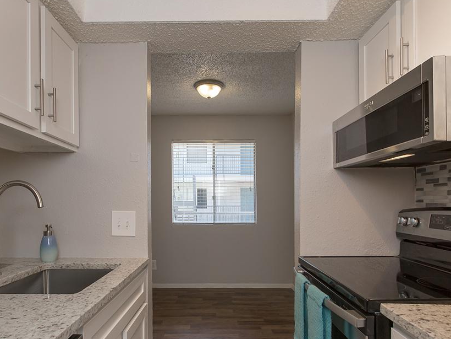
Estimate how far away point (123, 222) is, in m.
1.87
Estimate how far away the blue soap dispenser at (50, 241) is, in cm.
173.4
